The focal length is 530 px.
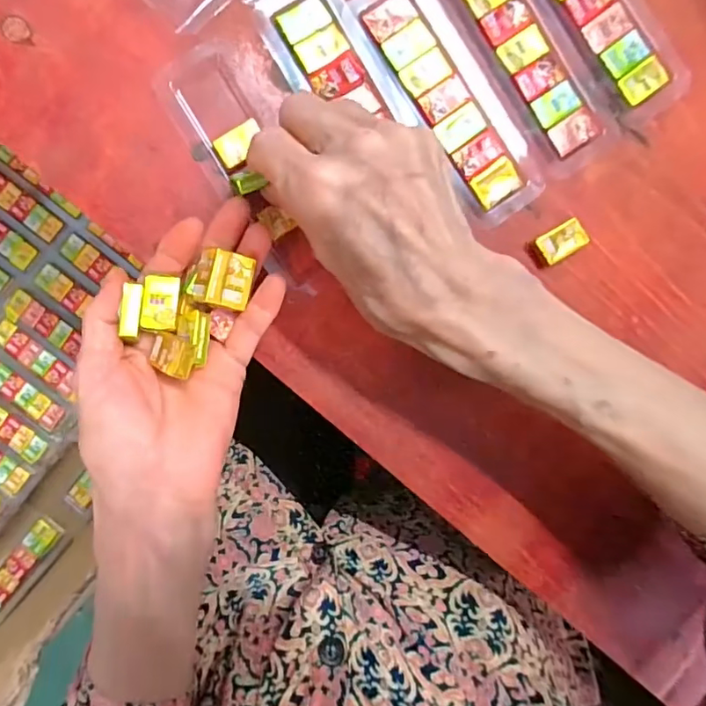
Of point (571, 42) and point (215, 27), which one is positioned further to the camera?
point (571, 42)

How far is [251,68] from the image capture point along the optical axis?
0.265 metres

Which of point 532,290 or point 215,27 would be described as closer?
point 532,290

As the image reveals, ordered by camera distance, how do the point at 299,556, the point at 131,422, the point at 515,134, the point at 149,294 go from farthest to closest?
the point at 299,556, the point at 515,134, the point at 149,294, the point at 131,422

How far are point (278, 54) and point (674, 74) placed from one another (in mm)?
213

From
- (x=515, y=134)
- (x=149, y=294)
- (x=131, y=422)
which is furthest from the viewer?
(x=515, y=134)

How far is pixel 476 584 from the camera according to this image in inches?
14.29

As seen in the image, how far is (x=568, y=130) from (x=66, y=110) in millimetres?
266

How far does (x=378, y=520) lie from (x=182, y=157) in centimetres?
28.7

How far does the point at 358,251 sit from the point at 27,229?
450mm

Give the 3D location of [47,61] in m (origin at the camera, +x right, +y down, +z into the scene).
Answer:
(-0.158, -0.151, 0.249)

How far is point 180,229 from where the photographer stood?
239mm

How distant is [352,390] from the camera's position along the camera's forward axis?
0.296 metres

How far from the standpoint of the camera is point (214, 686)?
320 mm

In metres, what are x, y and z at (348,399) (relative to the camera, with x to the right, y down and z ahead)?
(-0.005, 0.025, 0.296)

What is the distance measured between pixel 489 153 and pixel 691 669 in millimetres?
313

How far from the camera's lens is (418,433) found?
305 millimetres

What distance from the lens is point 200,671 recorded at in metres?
0.333

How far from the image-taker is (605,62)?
0.304m

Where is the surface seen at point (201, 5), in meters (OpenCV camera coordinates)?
(-0.079, -0.179, 0.260)

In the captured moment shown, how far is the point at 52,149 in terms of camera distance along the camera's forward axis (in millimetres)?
252

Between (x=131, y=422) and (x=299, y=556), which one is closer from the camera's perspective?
(x=131, y=422)

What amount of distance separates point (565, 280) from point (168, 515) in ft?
0.802
